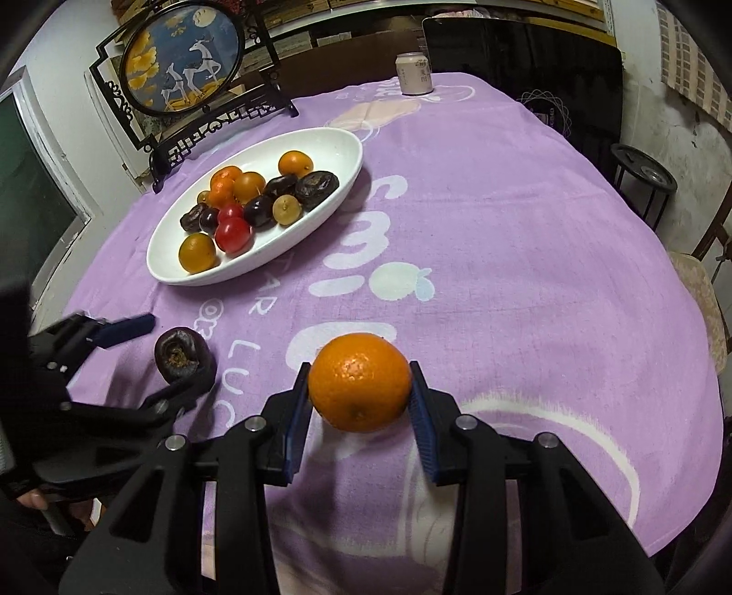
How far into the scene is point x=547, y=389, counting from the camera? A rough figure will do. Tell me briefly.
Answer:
It's 110mm away.
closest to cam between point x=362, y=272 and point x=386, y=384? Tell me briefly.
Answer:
Closer: point x=386, y=384
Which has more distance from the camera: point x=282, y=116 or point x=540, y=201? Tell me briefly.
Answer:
It would be point x=282, y=116.
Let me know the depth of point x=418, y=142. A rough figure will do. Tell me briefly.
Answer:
It's roughly 282mm from the lens.
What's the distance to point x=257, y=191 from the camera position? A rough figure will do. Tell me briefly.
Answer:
Roughly 255mm.
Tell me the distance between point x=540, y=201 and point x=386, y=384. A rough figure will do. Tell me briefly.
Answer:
Best guess: 193mm.
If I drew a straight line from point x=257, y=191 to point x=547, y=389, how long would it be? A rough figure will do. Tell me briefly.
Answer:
Close to 287mm.
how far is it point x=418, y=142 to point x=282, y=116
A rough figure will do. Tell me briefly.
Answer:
Close to 438mm.
